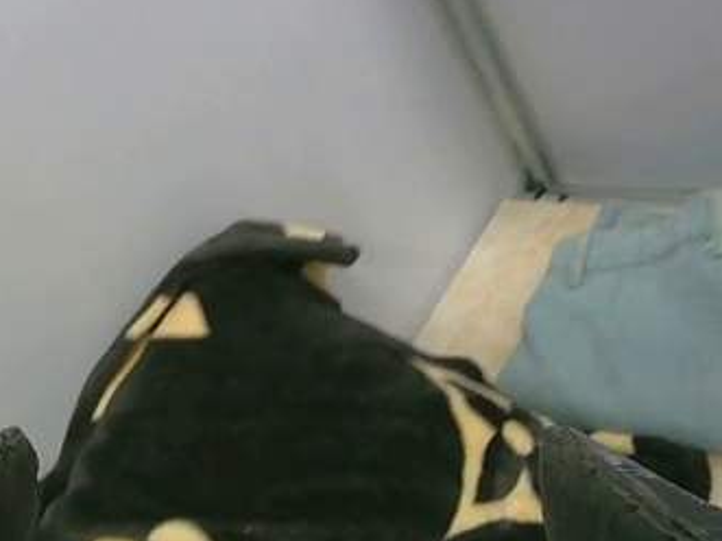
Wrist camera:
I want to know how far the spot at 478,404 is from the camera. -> That's 0.551 m.
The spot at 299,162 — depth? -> Somewhere near 0.722 m.
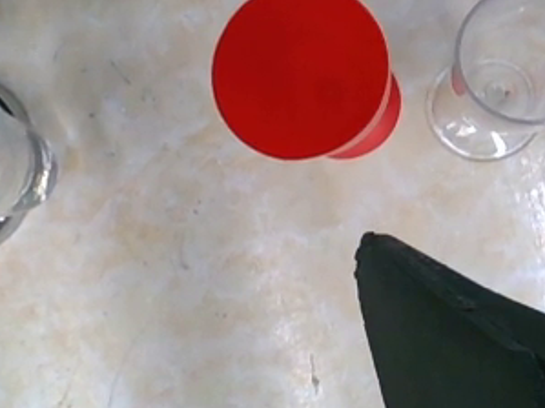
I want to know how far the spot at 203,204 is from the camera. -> That's 0.515 m.
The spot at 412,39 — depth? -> Somewhere near 0.484 m.
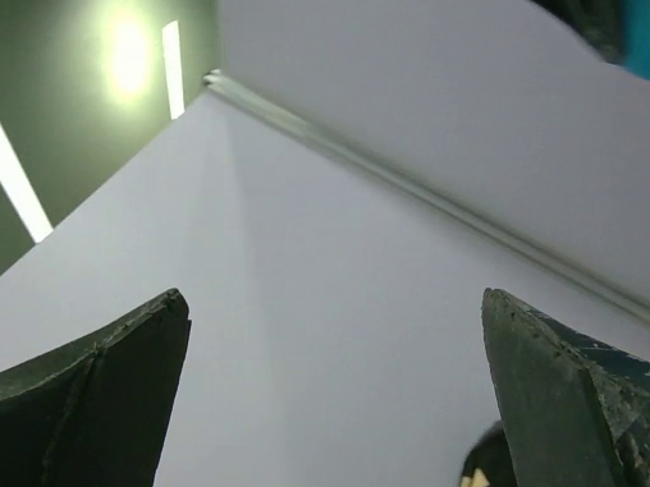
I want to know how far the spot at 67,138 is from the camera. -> That's 1.868 m.
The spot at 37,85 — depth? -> Somewhere near 1.922 m.
